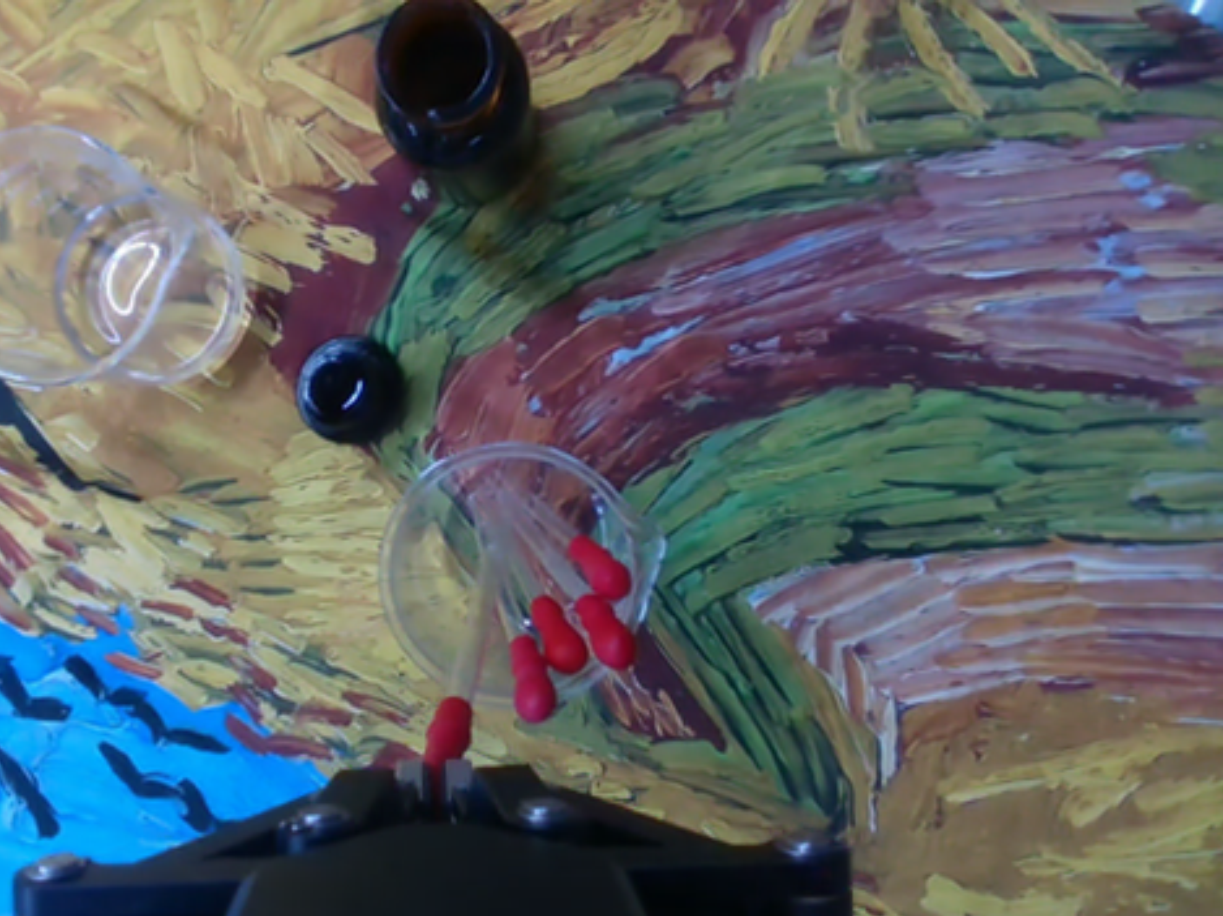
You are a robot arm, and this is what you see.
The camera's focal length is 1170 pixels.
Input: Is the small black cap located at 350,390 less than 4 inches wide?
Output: Yes.
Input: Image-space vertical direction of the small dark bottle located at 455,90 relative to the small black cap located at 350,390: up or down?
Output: Up.
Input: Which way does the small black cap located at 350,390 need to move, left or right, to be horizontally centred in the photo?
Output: Right.
